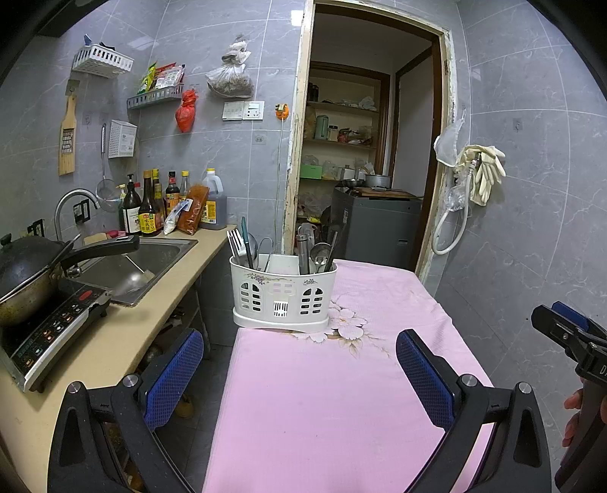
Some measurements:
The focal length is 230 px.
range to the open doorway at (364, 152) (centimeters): 206.6
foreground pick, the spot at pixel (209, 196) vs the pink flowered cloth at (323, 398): pink flowered cloth at (323, 398)
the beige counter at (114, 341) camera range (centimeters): 30.6
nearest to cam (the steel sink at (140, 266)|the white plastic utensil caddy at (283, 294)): white plastic utensil caddy
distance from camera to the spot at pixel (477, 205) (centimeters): 79.9
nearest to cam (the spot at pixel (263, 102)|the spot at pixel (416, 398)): spot at pixel (416, 398)
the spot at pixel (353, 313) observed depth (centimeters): 49.0
